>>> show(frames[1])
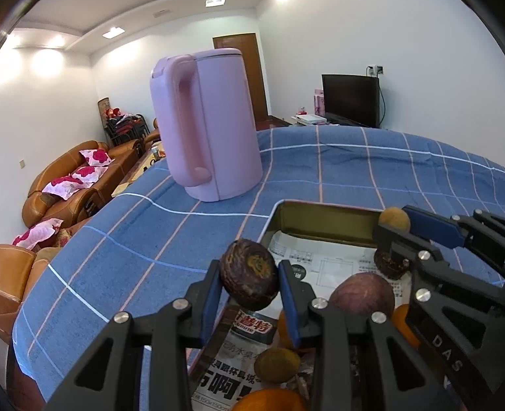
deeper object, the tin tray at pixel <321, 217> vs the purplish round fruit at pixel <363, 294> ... The tin tray
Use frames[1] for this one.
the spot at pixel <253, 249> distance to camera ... 113 mm
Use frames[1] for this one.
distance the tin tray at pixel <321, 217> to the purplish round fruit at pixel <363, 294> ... 100 mm
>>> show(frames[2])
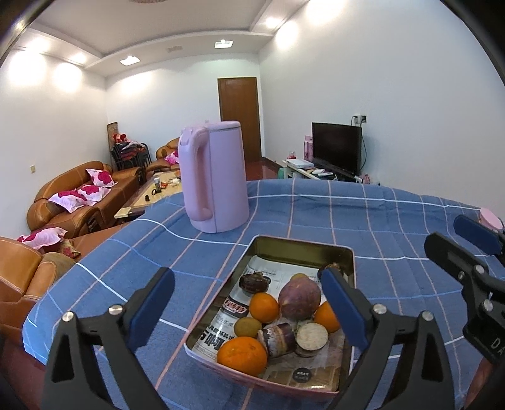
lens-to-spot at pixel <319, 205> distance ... 420 mm
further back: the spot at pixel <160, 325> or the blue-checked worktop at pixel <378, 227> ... The blue-checked worktop at pixel <378, 227>
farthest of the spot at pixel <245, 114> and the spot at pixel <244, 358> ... The spot at pixel <245, 114>
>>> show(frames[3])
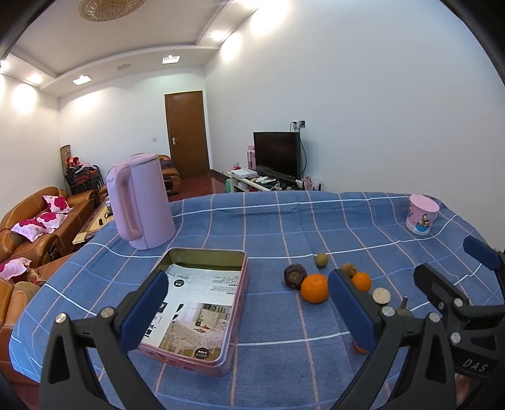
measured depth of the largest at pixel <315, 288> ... 250 mm
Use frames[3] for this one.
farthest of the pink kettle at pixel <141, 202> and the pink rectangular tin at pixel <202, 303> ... The pink kettle
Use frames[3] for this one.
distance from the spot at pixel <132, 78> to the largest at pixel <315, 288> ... 4798 mm
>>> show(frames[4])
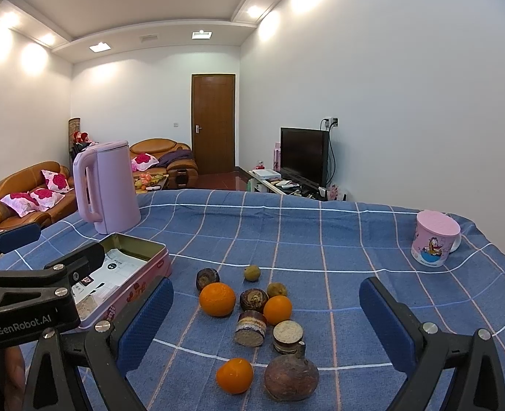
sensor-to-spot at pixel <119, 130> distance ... 3629 mm
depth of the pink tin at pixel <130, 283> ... 261 mm
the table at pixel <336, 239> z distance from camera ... 448 mm
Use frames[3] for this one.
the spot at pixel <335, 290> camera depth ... 94 mm
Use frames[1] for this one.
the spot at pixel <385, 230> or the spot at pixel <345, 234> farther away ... The spot at pixel <345, 234>
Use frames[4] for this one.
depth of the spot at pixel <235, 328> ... 246 mm
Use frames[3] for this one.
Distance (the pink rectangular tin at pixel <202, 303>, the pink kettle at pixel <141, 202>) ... 259 mm
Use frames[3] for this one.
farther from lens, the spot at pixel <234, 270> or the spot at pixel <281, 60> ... The spot at pixel <281, 60>
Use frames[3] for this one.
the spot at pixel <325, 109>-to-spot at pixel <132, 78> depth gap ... 1502 mm
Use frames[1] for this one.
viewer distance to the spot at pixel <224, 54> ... 200 mm
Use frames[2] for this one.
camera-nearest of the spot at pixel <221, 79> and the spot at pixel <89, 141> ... The spot at pixel <89, 141>
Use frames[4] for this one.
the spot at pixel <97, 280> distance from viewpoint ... 311 mm
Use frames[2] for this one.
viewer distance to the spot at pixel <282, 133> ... 3186 mm
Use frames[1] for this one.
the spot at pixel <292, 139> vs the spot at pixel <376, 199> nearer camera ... The spot at pixel <376, 199>
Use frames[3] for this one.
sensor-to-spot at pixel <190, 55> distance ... 2736 mm
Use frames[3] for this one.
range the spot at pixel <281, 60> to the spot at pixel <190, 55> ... 2478 mm
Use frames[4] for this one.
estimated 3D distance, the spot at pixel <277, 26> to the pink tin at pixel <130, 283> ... 3220 mm
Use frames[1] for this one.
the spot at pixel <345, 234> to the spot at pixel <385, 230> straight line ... 86 mm
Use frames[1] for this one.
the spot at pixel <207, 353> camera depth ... 99 mm
